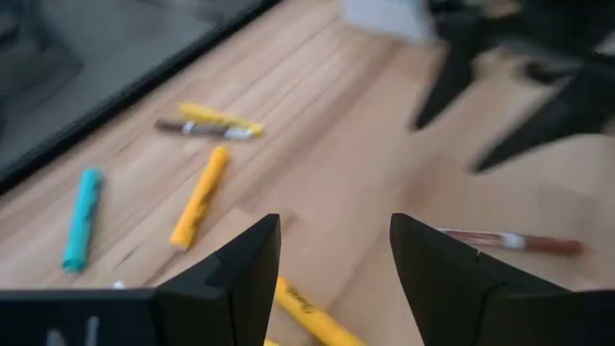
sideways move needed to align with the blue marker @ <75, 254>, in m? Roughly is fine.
Left: 0.23 metres
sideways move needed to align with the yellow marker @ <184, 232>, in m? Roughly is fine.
Left: 0.13 metres
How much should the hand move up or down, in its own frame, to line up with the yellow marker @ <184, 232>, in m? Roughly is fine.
Down: 0.09 metres
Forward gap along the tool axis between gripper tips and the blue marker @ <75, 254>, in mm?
151 millimetres
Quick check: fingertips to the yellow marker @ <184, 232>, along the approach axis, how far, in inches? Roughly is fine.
6 inches
